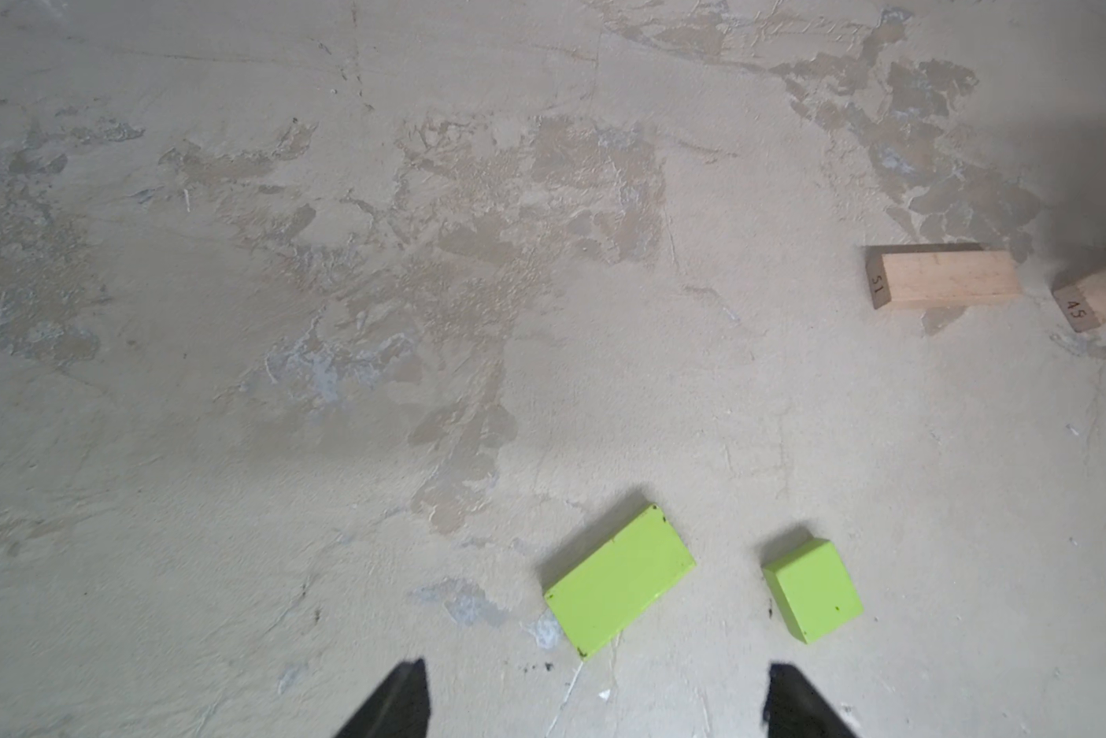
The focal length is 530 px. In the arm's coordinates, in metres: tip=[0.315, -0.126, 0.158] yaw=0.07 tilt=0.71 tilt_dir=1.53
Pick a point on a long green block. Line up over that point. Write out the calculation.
Long green block: pixel (618, 580)
Going straight down, the gripper lands at: (560, 548)
Gap right in the image: about 0.023 m
Gap up in the image: about -0.011 m
Image right, in the arm's axes = (cos(yaw), sin(yaw)) = (cos(0.07), sin(0.07)) = (0.998, 0.070)
Image up, in the arm's axes = (-sin(yaw), cos(yaw)) = (-0.070, 0.998)
Move = gap right * image right + gap up * image up = 0.023 * (0.998, 0.070) + (-0.011) * (-0.070, 0.998) = (0.024, -0.009) m
Target = tip + move = (0.315, -0.126) + (0.024, -0.009) = (0.339, -0.135) m
Distance to move = sqrt(0.024^2 + (-0.009)^2) = 0.026 m
Already lined up (within 0.02 m)? 0.026 >= 0.02, so no
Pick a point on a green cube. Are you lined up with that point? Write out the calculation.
Green cube: pixel (813, 589)
Going straight down, the gripper lands at: (560, 548)
Gap right in the image: about 0.109 m
Gap up in the image: about -0.017 m
Image right, in the arm's axes = (cos(yaw), sin(yaw)) = (cos(0.07), sin(0.07)) = (0.998, 0.070)
Image up, in the arm's axes = (-sin(yaw), cos(yaw)) = (-0.070, 0.998)
Move = gap right * image right + gap up * image up = 0.109 * (0.998, 0.070) + (-0.017) * (-0.070, 0.998) = (0.110, -0.009) m
Target = tip + move = (0.315, -0.126) + (0.110, -0.009) = (0.425, -0.135) m
Distance to move = sqrt(0.110^2 + (-0.009)^2) = 0.110 m
Lined up (within 0.02 m)? 0.110 >= 0.02, so no
